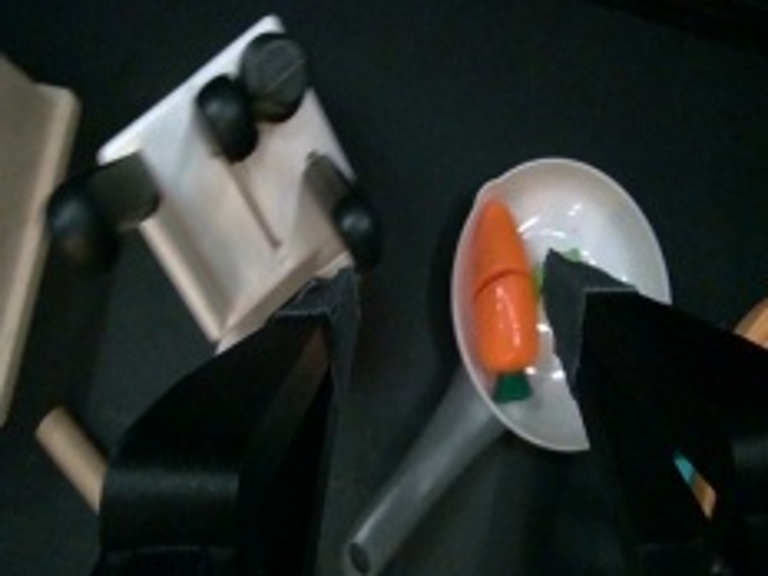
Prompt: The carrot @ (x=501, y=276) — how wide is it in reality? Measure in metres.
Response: 0.030 metres.

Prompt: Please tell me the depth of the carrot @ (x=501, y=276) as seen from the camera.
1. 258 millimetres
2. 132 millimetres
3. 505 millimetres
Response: 1.

